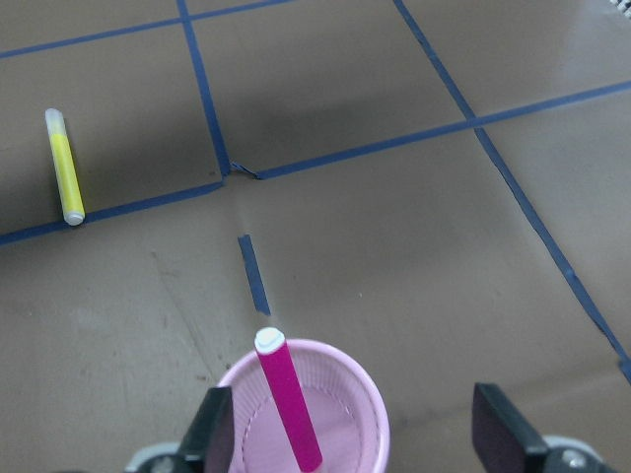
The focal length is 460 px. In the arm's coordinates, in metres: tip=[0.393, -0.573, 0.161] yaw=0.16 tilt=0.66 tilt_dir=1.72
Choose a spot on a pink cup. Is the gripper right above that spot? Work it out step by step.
Pink cup: pixel (342, 398)
Spot straight below the gripper: (336, 457)
Gap right in the image ≈ 0.002 m
Gap up in the image ≈ 0.028 m
Image right, in the arm's axes = (cos(yaw), sin(yaw)) = (cos(0.16), sin(0.16)) = (0.987, 0.159)
Image up, in the arm's axes = (-sin(yaw), cos(yaw)) = (-0.159, 0.987)
Move = gap right × image right + gap up × image up = 0.002 × (0.987, 0.159) + 0.028 × (-0.159, 0.987) = (-0.002, 0.028) m
Goal = tip + move = (0.393, -0.573) + (-0.002, 0.028) = (0.391, -0.545) m
Distance to move = √((-0.002)² + 0.028²) = 0.028 m
Lined up (within 0.02 m)? 0.028 ≥ 0.02, so no
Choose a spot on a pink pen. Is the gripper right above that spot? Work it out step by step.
Pink pen: pixel (272, 350)
Spot straight below the gripper: (336, 457)
Gap right in the image ≈ -0.033 m
Gap up in the image ≈ 0.035 m
Image right, in the arm's axes = (cos(yaw), sin(yaw)) = (cos(0.16), sin(0.16)) = (0.987, 0.159)
Image up, in the arm's axes = (-sin(yaw), cos(yaw)) = (-0.159, 0.987)
Move = gap right × image right + gap up × image up = -0.033 × (0.987, 0.159) + 0.035 × (-0.159, 0.987) = (-0.038, 0.029) m
Goal = tip + move = (0.393, -0.573) + (-0.038, 0.029) = (0.355, -0.544) m
Distance to move = √((-0.038)² + 0.029²) = 0.048 m
Lined up (within 0.02 m)? 0.048 ≥ 0.02, so no
